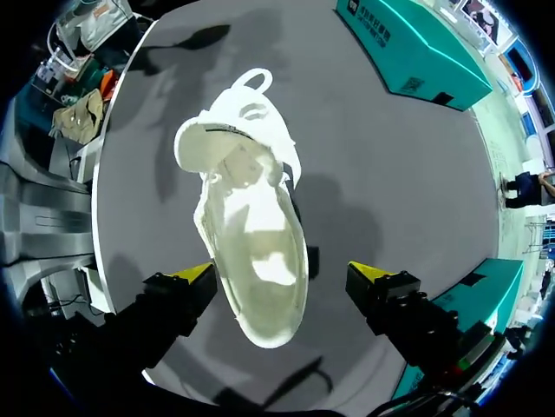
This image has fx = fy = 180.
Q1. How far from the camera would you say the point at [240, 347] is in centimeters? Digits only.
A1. 21.3

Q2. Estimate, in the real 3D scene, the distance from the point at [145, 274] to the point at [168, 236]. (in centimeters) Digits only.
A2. 9.2

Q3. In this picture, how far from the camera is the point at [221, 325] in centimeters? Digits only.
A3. 21.8

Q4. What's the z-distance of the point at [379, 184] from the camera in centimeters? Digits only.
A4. 24.0

